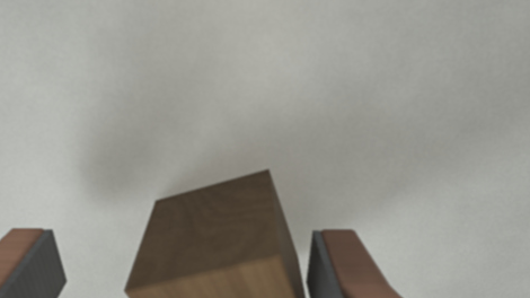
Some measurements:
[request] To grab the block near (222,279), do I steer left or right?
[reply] My answer: right.
